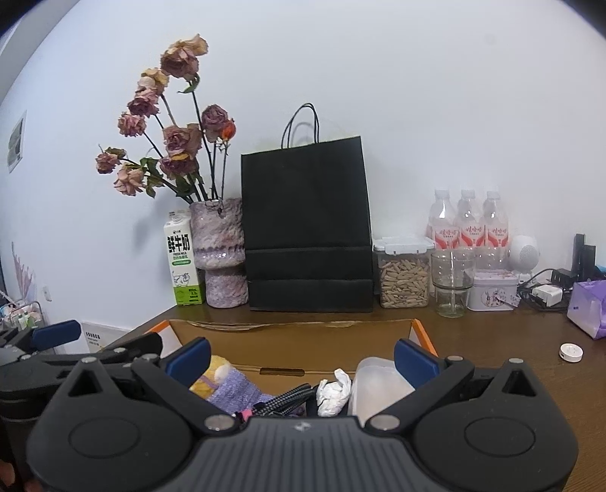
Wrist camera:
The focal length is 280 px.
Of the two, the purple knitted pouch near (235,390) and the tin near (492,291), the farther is the tin.
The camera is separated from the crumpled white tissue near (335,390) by 8.1 inches.
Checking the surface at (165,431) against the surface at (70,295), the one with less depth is the surface at (165,431).
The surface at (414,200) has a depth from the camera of 21.9 inches.
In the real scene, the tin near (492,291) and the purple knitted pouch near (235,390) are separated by 18.1 inches, point to point.
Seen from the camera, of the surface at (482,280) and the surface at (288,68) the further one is the surface at (288,68).
